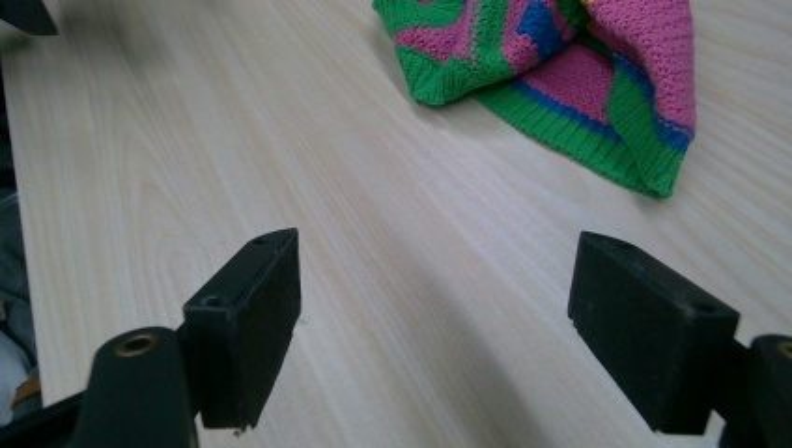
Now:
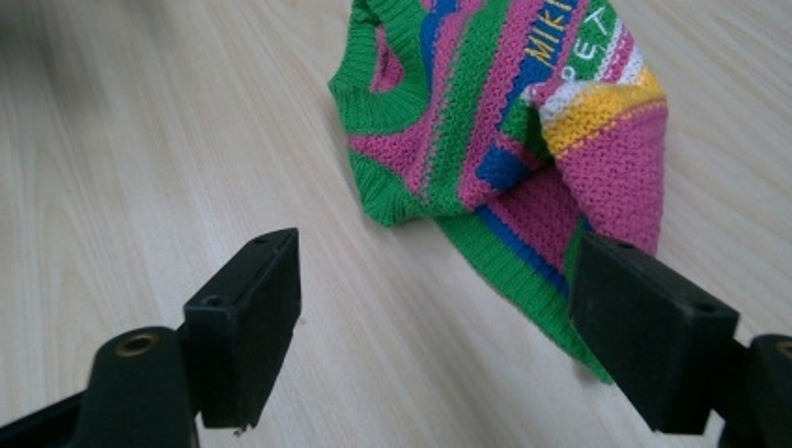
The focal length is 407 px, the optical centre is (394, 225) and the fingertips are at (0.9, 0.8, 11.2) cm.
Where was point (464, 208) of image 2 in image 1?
[509, 65]
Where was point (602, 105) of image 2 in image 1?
out of view
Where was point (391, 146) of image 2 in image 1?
[435, 36]
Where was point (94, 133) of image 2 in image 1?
[162, 81]
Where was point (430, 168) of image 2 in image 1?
[475, 35]
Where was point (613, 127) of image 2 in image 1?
out of view
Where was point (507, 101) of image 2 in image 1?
out of view
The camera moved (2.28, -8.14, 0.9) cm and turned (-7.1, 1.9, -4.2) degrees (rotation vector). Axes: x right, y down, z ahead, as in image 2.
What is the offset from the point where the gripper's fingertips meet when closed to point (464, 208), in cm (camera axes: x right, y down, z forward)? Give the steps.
Match in image 1: (509, 65)
Lens distortion: small
With the camera's turn undone = (509, 65) rotated by (7.1, -1.9, 4.2) degrees = (515, 14)
Parallax in y = 14 - 208 = -194 px
Pixels from centre = 14 - 225 = -211 px
Depth = (focal length * move down - pixels from centre * move ahead) / parallax = (407 * (-8.14) - (-211) * 0.9) / (-194) = (-3312.98 - (-189.9)) / (-194) = -3123.08 / (-194) = 16.1 cm
Right of the camera = (x - centre x) * depth / focal length = (464 - 394) * 16.1 / 407 = 2.8 cm
Down from the camera = (y - centre y) * depth / focal length = (208 - 225) * 16.1 / 407 = -0.7 cm
From the fingertips = (right, down, depth) - fingertips = (2.8, -0.7, 16.1) - (0.9, 0.8, 11.2) = (1.9, -1.5, 4.9) cm
Would the fingertips close on that exact spot? no
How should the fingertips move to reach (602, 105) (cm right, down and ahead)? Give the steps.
Match in image 1: out of view, so can't triangulate
Depth ≈ 13.9 cm
Right of the camera = (x - centre x) * depth / focal length = (602 - 394) * 13.9 / 407 = 7.1 cm
Down from the camera = (y - centre y) * depth / focal length = (105 - 225) * 13.9 / 407 = -4.1 cm
From the fingertips = (right, down, depth) - fingertips = (7.1, -4.1, 13.9) - (0.9, 0.8, 11.2) = (6.2, -4.9, 2.7) cm
Would the fingertips close on that exact spot? no
